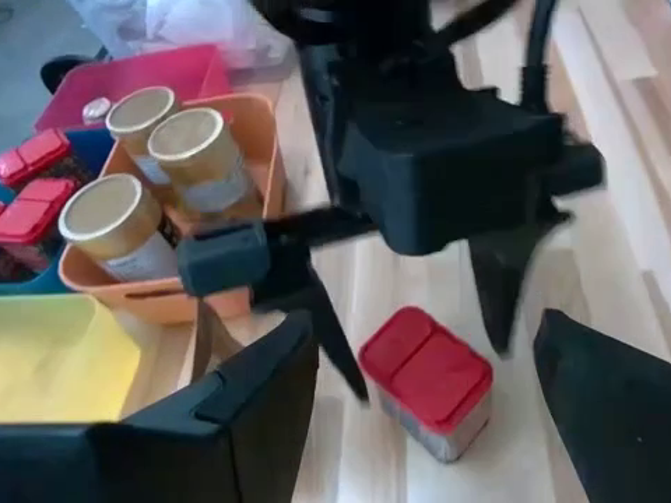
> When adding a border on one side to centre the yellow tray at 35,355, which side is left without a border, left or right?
right
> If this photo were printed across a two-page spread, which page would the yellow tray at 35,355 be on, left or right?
left
